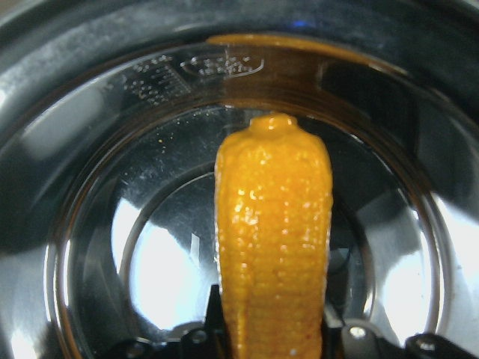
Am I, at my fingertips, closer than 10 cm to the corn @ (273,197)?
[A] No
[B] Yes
B
